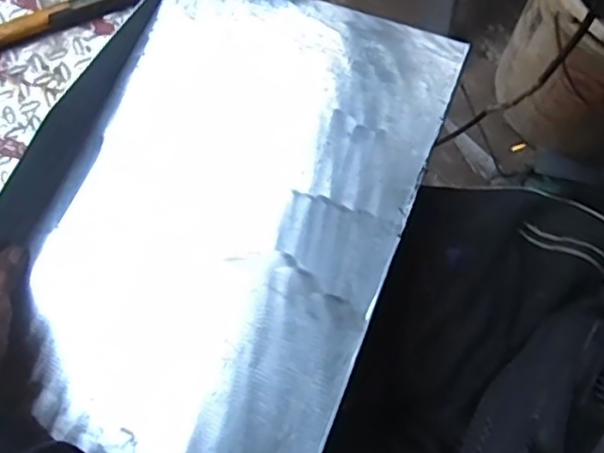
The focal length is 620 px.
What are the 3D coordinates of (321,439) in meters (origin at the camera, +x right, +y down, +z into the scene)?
(0.012, 0.134, 0.403)

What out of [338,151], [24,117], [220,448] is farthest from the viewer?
[24,117]

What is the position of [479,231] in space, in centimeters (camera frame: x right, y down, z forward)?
(12.5, 0.3, 44.6)

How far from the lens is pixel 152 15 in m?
0.503

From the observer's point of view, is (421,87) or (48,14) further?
(48,14)

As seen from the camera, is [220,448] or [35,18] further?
[35,18]

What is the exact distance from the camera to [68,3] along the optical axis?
2.469 ft

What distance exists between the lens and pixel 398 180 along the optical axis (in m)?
0.453

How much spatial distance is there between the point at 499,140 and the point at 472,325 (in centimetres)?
66.0

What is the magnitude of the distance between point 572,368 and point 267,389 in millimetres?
184

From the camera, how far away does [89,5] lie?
74.1 cm

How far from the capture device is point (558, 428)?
13.10 inches

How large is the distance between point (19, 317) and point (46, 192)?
9.2 centimetres

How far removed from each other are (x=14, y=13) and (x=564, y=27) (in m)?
0.677

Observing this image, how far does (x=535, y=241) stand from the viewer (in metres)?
0.449

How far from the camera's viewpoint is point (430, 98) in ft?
1.545

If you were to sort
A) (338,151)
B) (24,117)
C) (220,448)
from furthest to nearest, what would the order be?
(24,117) → (338,151) → (220,448)

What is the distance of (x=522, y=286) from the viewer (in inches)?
17.12

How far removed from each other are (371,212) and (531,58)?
538mm

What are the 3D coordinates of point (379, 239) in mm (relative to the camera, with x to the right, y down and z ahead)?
(54, 9, 442)

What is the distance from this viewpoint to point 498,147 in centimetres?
101.2

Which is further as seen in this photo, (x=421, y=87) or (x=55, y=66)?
(x=55, y=66)

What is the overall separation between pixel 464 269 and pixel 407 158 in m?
0.090
